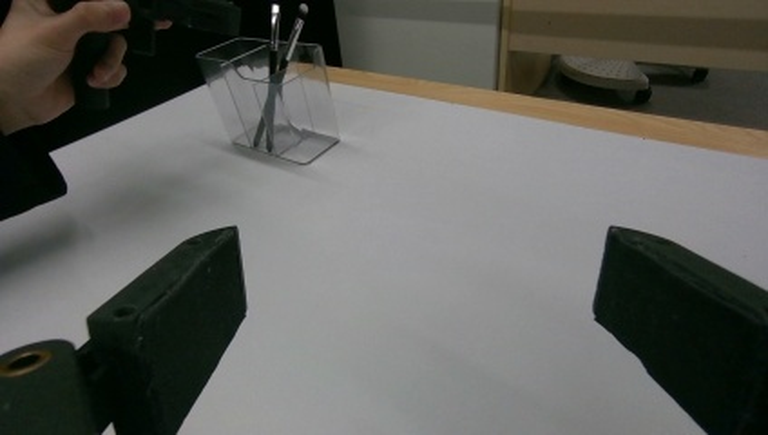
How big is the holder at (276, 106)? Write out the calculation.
Actual size ≈ 13.0 cm
Edges: (256, 38), (279, 156)
Size in the image = √((279 - 256)² + (156 - 38)²) = 120 px
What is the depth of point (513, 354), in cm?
21.7
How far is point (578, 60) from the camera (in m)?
1.784
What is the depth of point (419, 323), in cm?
23.9
